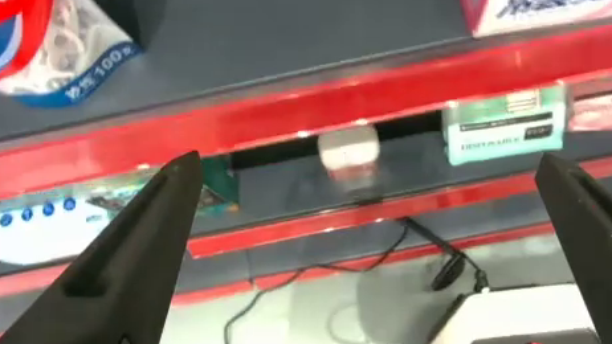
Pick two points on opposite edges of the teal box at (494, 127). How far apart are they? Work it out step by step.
Real size: about 18.0 cm
Edges: (445, 135), (564, 116)
Size in the image = sqrt((564 - 445)^2 + (135 - 116)^2) = 121 px
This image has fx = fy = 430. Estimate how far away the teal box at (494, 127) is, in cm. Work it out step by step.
Depth = focal length * real size / size in the image = 430 * 18.0 / 121 = 64.0 cm
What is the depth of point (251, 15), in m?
0.303
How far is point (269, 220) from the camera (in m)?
0.708
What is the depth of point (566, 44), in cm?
27.7
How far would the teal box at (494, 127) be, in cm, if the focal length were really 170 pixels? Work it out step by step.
Depth = focal length * real size / size in the image = 170 * 18.0 / 121 = 25.3 cm
